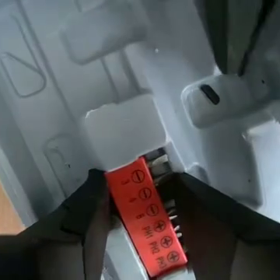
| the red bit holder located at (144,210) lateral displacement | 0.1 centimetres to the left |
